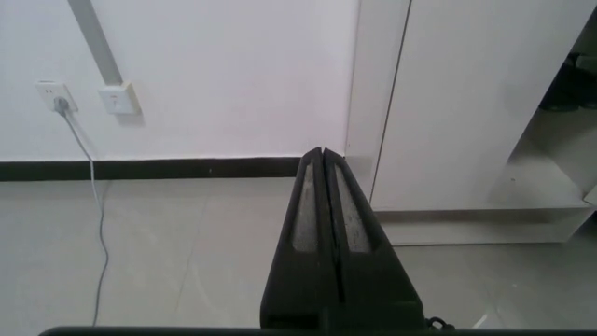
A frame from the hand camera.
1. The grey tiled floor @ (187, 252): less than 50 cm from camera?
no
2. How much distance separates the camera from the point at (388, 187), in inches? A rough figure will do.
The camera is 20 in from the point at (388, 187).
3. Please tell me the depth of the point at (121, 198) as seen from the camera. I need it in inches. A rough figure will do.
Depth: 28 in.
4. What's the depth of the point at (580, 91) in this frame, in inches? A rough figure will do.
Somewhere near 18 in.
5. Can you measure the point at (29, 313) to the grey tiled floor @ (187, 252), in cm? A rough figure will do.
I'd say 28 cm.
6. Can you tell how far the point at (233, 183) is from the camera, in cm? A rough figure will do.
76 cm from the camera.
